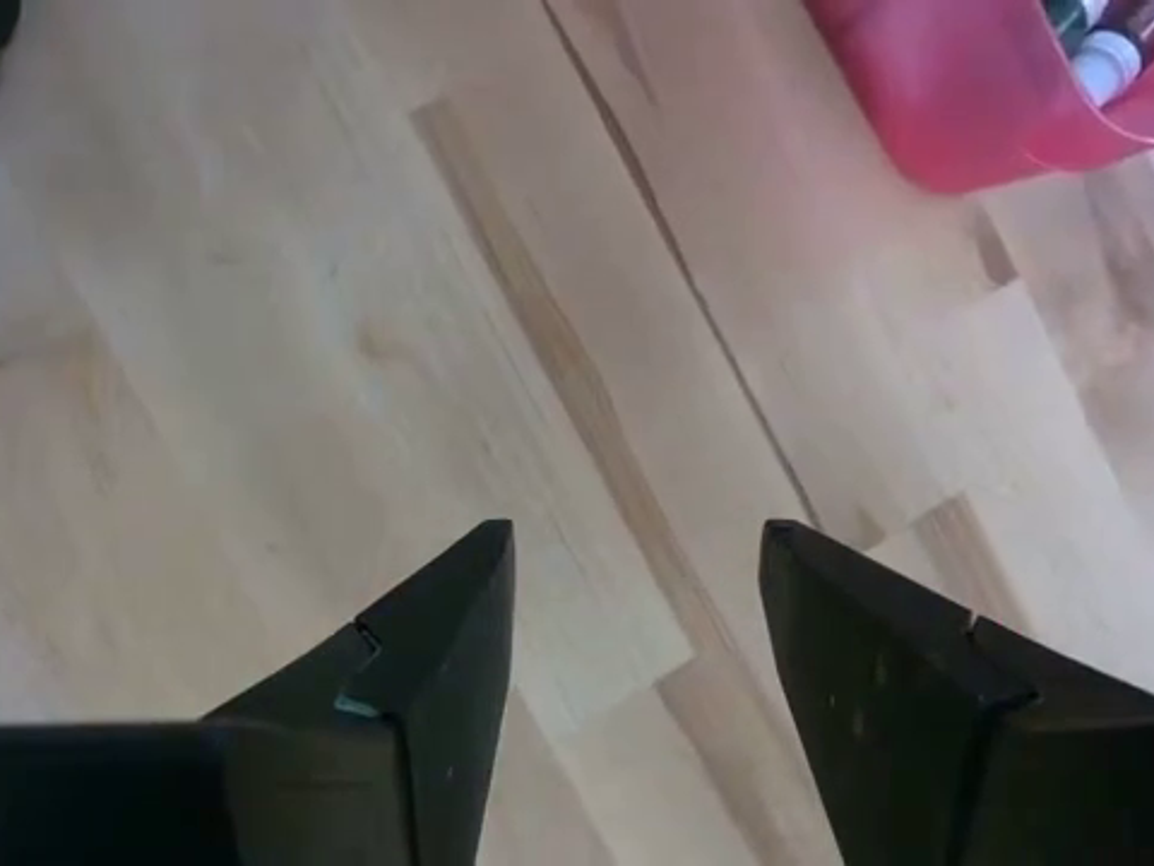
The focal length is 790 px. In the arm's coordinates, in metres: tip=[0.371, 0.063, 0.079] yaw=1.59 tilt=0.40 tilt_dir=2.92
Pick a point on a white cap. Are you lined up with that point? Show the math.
White cap: pixel (1109, 61)
Spot straight below the gripper: (587, 513)
Gap right in the picture ≈ 0.137 m
Gap up in the picture ≈ 0.119 m
Picture right, in the arm's axes = (cos(yaw), sin(yaw)) = (cos(1.59), sin(1.59)) = (-0.019, 1.000)
Picture up, in the arm's axes = (-sin(yaw), cos(yaw)) = (-1.000, -0.019)
Move = gap right × picture right + gap up × picture up = 0.137 × (-0.019, 1.000) + 0.119 × (-1.000, -0.019) = (-0.122, 0.135) m
Target = tip + move = (0.371, 0.063) + (-0.122, 0.135) = (0.249, 0.198) m
Length of the move = √((-0.122)² + 0.135²) = 0.182 m
Lined up (within 0.02 m)? 0.182 ≥ 0.02, so no
